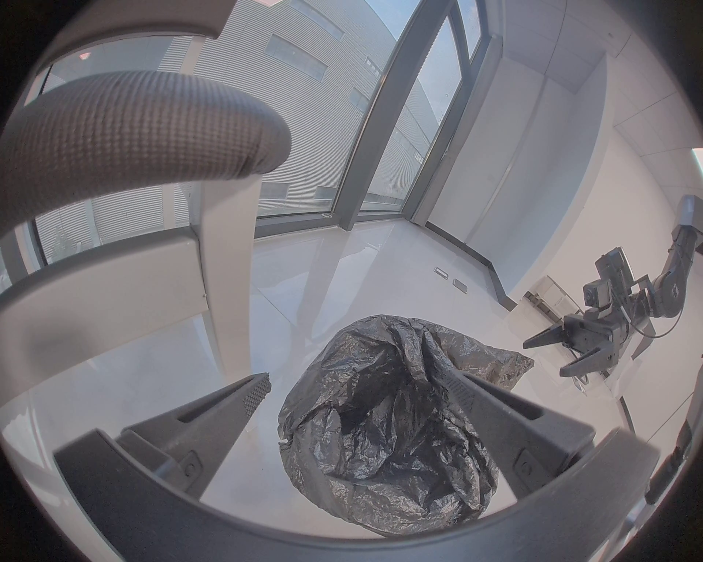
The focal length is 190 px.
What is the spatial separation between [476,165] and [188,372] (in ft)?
9.670

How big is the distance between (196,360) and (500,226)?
112.72 inches

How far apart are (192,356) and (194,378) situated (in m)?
0.054

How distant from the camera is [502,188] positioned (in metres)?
1.788

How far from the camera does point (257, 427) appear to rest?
0.924 feet

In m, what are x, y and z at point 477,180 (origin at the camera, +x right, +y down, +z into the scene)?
(1.557, -1.272, 1.913)

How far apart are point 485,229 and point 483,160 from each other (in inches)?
34.71

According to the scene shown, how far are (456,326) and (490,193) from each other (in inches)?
82.41

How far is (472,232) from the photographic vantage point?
215.2 centimetres

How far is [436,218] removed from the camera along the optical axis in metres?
2.319

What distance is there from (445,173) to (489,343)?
2119mm

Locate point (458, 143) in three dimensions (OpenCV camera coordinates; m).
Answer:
(1.306, -1.722, 1.811)

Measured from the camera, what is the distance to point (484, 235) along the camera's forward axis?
2.086 meters

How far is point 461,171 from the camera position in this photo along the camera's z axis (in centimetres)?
196.2

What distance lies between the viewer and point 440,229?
7.697 feet

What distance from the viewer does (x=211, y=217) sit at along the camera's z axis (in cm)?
6.3

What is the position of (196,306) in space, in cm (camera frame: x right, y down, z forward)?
(-7.9, 1.2, 7.8)

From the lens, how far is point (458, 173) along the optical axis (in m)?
1.987
